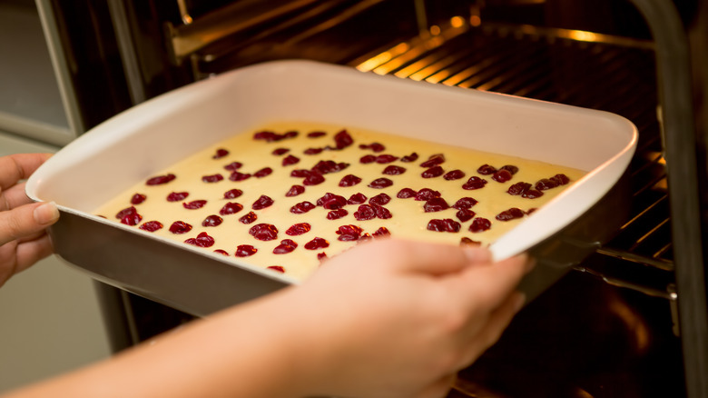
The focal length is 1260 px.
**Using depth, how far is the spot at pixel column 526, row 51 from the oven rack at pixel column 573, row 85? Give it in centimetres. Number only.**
7.2

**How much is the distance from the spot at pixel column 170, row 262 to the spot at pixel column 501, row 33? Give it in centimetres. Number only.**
46.0

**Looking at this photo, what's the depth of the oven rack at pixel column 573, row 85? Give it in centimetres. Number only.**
98.3

